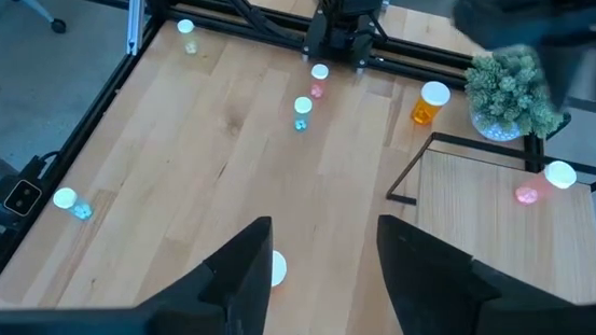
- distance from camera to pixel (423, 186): 0.397 m
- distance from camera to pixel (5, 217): 0.470 m
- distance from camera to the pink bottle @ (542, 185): 0.365 m
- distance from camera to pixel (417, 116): 0.613 m
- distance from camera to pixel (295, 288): 0.477 m
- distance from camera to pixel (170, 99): 0.614 m
